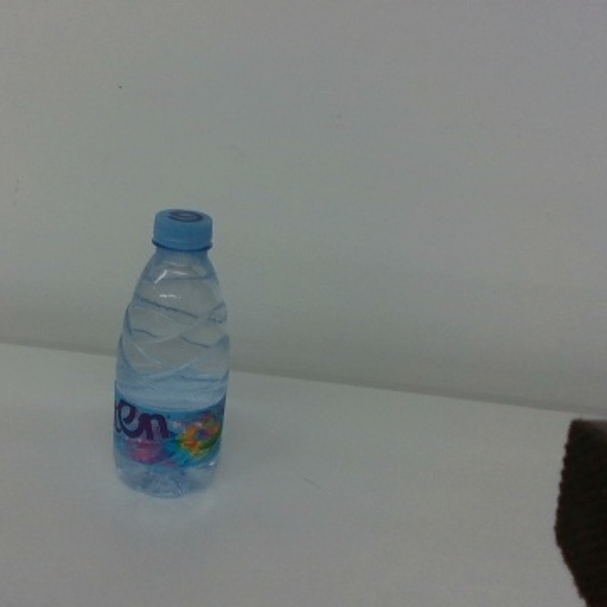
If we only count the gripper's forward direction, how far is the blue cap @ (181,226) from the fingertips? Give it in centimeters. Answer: 28.4 cm.
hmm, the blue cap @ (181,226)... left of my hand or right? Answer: Left.
